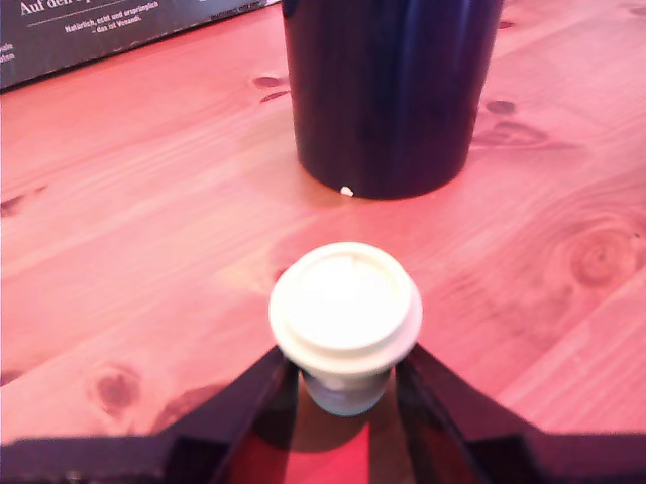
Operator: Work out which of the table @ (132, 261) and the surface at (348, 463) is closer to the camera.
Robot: The surface at (348, 463)
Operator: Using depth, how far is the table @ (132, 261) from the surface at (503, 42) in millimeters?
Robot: 256 mm
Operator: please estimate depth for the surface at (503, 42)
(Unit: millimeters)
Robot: 290 mm
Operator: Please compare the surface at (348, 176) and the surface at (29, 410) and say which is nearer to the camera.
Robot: The surface at (29, 410)
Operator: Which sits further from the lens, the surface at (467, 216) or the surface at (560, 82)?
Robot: The surface at (560, 82)
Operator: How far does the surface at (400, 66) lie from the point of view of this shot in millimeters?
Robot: 154 mm
